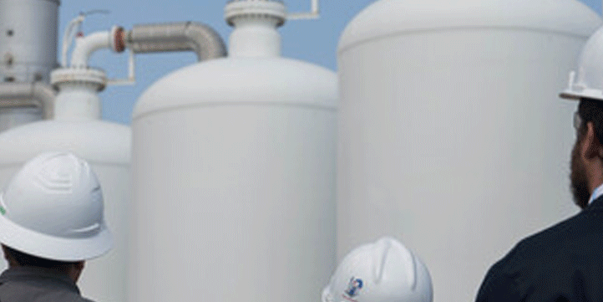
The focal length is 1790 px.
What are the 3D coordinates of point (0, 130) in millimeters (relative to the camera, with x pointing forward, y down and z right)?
(31255, -363, -5265)

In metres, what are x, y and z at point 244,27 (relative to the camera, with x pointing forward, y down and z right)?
(20.34, -1.40, -0.65)

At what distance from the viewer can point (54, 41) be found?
37.0 metres

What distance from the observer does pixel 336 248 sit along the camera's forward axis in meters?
17.2

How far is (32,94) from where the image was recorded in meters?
28.4

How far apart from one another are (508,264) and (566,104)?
42.0 feet

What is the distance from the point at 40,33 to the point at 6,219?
3290cm

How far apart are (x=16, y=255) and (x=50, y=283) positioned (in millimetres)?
138

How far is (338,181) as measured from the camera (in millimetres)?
16733

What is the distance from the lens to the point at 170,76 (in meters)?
19.5

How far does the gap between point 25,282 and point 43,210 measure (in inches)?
8.1

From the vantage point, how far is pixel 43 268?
14.2ft

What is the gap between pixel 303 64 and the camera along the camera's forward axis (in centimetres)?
1955

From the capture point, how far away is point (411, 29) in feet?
52.9

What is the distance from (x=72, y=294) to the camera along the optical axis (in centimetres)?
423

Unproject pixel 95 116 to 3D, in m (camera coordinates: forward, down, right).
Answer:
(23.56, -0.45, -2.71)

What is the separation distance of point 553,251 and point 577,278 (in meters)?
0.06
